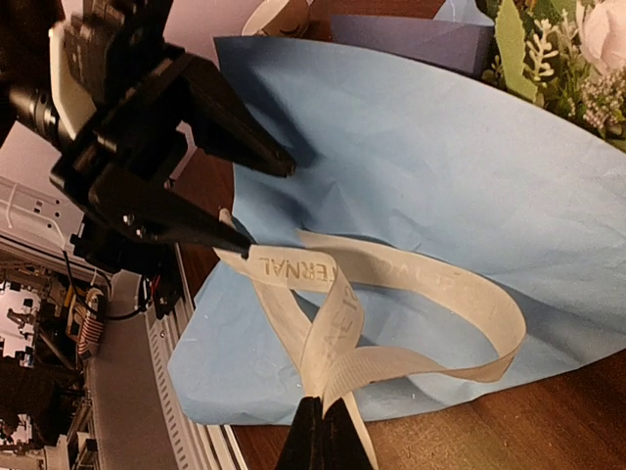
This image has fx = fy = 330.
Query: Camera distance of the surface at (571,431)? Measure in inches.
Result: It's about 4.6 inches away.
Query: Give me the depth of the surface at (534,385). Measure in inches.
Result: The depth is 5.6 inches.
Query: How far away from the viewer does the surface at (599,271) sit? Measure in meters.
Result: Roughly 0.095 meters from the viewpoint.
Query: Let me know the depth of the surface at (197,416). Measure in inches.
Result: About 9.6 inches from the camera.
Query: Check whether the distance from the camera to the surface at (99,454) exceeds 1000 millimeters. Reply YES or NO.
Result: NO
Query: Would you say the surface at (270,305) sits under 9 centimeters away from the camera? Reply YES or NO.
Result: NO
